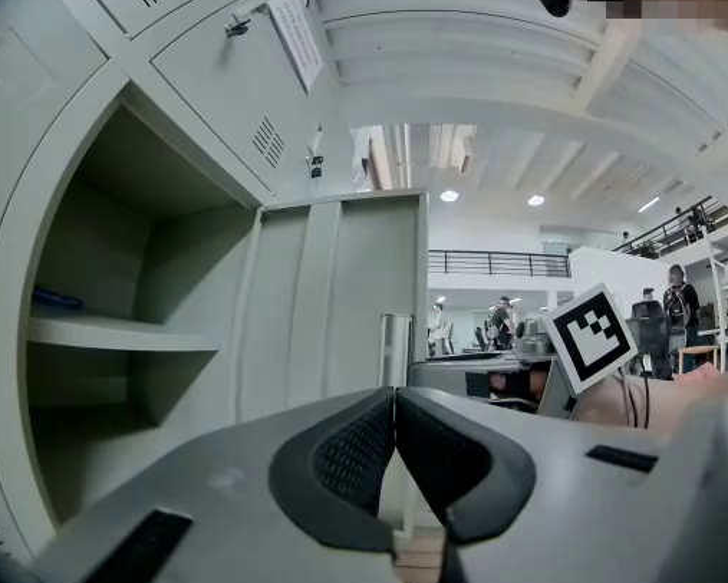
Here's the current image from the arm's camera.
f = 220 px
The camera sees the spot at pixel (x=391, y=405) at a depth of 10 cm.
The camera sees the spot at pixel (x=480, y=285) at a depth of 577 cm.
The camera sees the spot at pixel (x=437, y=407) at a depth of 8 cm.
